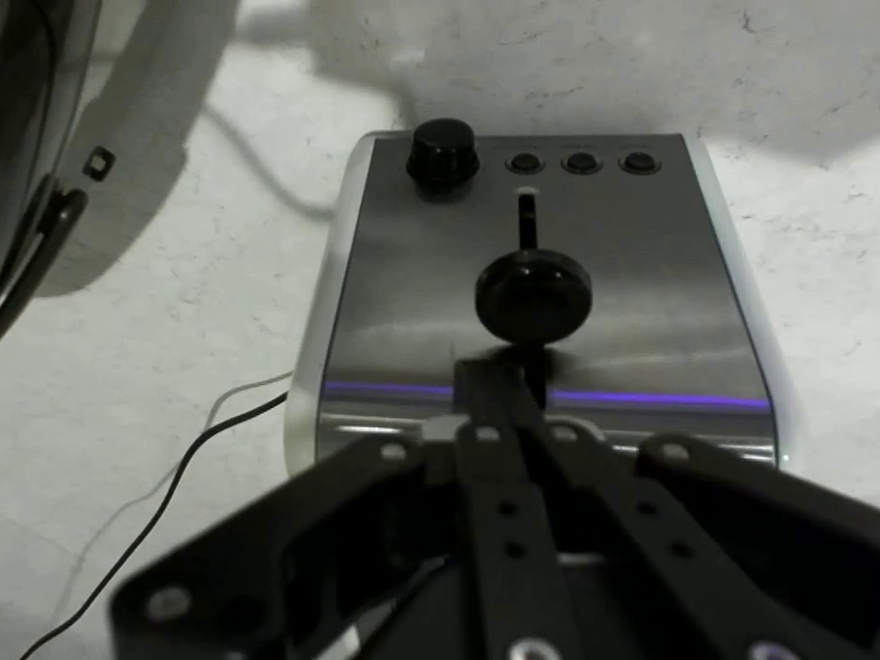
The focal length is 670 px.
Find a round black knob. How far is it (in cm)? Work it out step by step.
Position in the image: (443, 159)
Opposite edges: (434, 120), (447, 189)
Apparent span = √((447 − 434)² + (189 − 120)²) = 70 px
Actual span ≈ 2.8 cm
Depth = focal length × actual span / apparent span = 670 × 2.8 / 70 = 26.8 cm
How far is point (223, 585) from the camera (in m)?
0.088
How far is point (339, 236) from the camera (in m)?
0.254
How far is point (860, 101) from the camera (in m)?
0.286
